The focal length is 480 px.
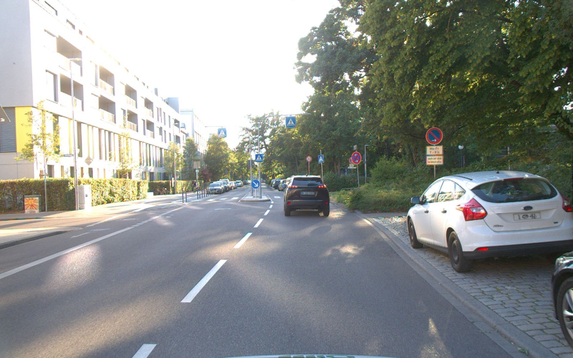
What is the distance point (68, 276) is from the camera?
7984 millimetres

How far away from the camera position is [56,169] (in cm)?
3653

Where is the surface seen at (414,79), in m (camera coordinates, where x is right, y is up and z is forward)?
(3.85, 2.87, 15.06)

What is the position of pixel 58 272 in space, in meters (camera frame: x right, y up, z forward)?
(-4.02, -1.59, 8.33)

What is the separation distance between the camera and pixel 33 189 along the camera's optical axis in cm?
2820

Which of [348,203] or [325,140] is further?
[325,140]

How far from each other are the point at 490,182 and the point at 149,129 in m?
68.2

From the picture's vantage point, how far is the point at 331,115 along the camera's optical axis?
53156 mm

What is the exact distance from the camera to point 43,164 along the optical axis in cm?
2949

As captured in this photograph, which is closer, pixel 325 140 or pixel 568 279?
pixel 568 279

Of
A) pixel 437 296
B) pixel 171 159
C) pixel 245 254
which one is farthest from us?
pixel 171 159

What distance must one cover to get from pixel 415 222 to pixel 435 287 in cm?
329

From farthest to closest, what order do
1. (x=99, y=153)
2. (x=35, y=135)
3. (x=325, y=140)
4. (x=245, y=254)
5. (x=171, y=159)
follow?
(x=171, y=159) → (x=325, y=140) → (x=99, y=153) → (x=35, y=135) → (x=245, y=254)

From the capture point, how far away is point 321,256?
933 centimetres

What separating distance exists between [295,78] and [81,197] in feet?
49.3

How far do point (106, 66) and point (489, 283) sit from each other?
49237 mm

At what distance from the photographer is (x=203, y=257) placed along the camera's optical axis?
9059 mm

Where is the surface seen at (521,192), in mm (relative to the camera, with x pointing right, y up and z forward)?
(4097, -273, 8564)

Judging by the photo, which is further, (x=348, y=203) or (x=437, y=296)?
(x=348, y=203)

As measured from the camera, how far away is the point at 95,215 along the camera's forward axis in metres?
24.4

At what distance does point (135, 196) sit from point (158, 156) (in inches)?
1249

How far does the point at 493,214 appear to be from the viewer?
6.95 metres

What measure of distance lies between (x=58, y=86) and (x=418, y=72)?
31.6 metres
